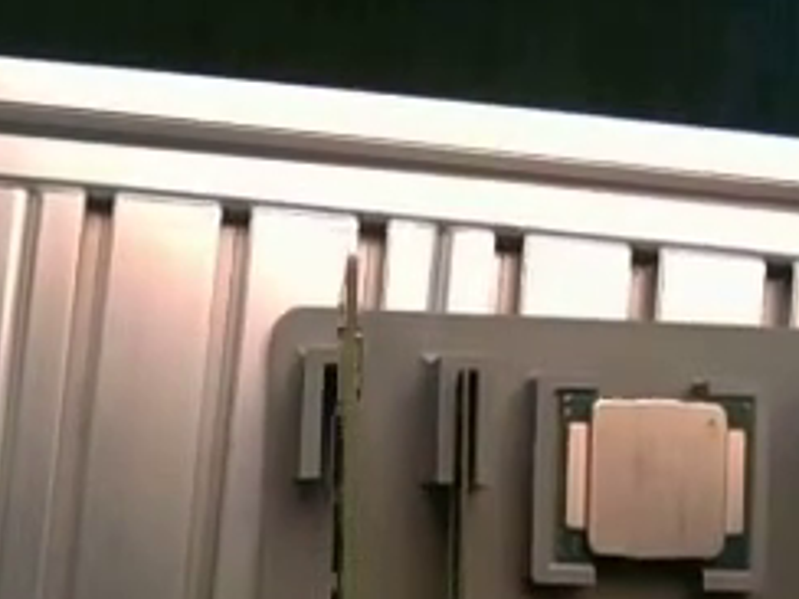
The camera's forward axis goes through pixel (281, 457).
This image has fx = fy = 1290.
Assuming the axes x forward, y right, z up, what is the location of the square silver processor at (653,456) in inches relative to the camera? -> (13.7, 4.0, 0.0)
